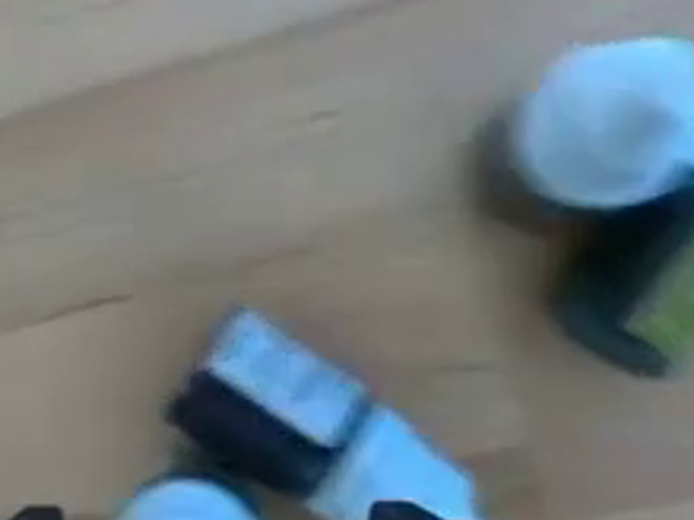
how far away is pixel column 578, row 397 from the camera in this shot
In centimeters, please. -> Around 15.5 centimeters.
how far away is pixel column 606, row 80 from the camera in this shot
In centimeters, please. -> Around 11.6 centimeters.
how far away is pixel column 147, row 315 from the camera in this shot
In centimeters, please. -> Around 14.9 centimeters.
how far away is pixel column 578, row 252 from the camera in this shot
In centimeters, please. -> Around 15.2 centimeters.
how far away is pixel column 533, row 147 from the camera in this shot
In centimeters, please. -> Around 12.7 centimeters.
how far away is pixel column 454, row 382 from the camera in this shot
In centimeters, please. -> Around 15.3 centimeters.
